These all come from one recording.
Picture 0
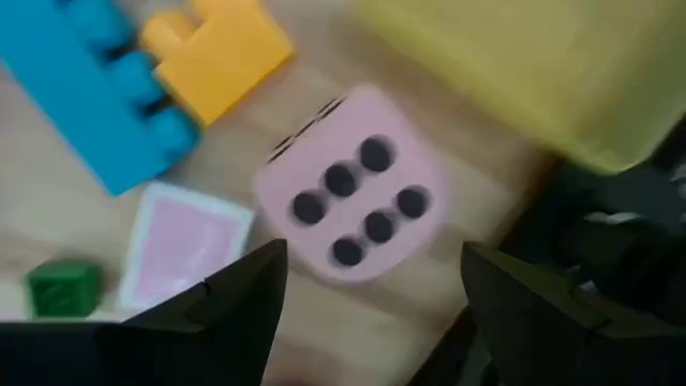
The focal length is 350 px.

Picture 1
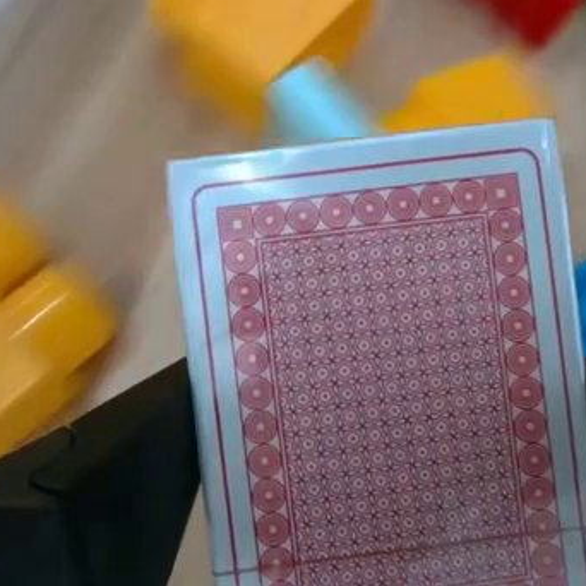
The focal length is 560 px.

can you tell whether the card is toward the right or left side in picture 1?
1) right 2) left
1)
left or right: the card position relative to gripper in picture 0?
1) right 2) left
2)
